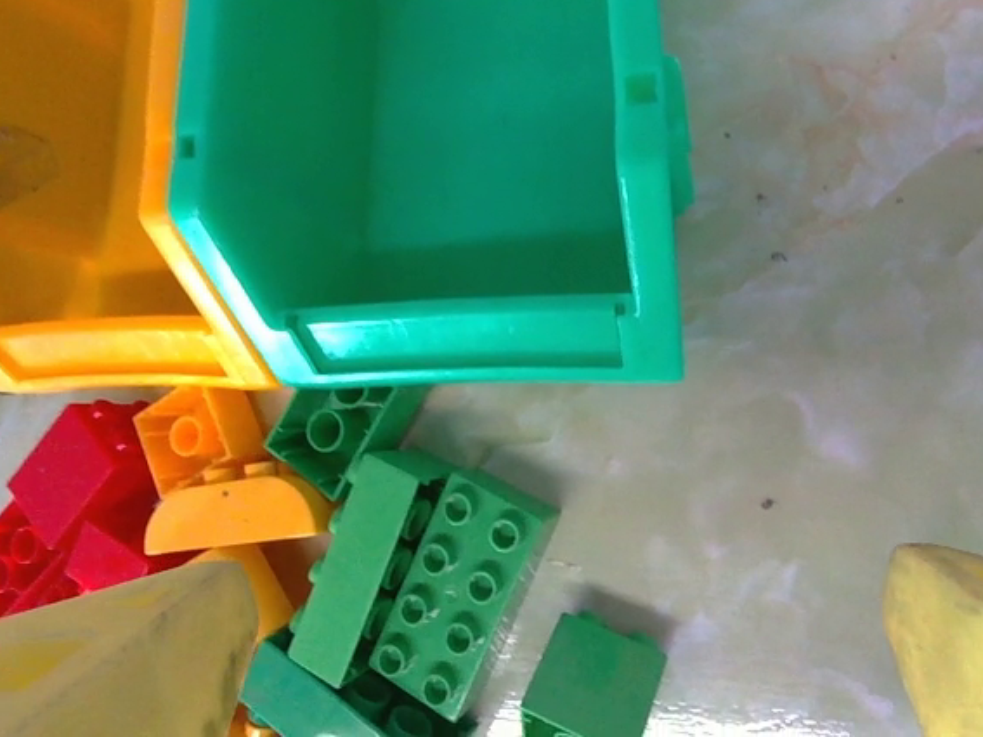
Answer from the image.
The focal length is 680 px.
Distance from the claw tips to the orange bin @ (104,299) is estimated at twenty-five centimetres.
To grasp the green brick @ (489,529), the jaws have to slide left.
